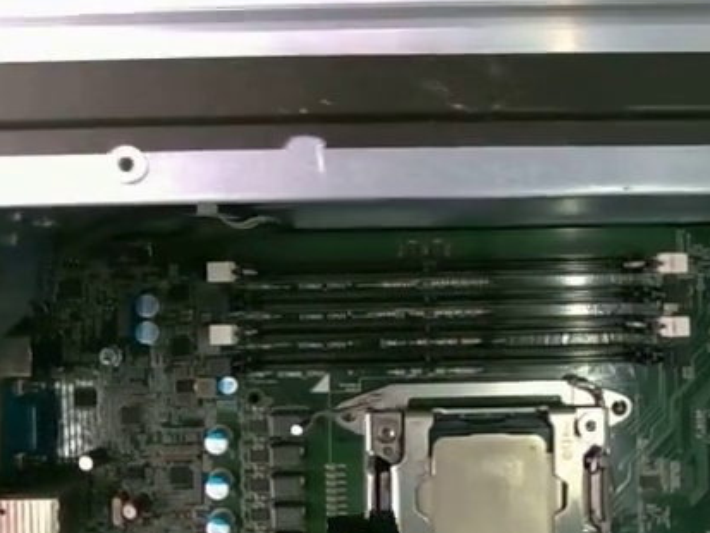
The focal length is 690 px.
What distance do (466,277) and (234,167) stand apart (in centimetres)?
16.0

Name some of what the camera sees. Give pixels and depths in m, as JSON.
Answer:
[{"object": "silver cpu cover", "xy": [477, 418], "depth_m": 0.233}]

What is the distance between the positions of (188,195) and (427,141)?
3.1cm

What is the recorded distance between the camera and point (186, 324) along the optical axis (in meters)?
0.232

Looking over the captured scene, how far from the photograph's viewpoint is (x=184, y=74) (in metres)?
0.086

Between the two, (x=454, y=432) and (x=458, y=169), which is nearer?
(x=458, y=169)

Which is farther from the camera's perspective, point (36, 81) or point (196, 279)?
point (196, 279)

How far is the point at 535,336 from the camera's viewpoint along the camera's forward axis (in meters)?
0.237

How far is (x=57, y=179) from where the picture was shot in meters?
0.086

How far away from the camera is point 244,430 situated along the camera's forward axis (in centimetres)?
23.2

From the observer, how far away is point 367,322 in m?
0.235

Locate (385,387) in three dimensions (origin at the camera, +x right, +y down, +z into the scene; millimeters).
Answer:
(10, 42, 235)

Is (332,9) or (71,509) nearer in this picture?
(71,509)

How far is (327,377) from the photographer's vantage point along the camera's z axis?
0.235 metres

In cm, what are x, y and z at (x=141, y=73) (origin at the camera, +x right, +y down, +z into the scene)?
(-2.7, -2.5, 8.6)

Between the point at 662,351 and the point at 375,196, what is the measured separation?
6.94 inches

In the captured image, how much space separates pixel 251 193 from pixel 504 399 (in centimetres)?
17.1

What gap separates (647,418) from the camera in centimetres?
24.1
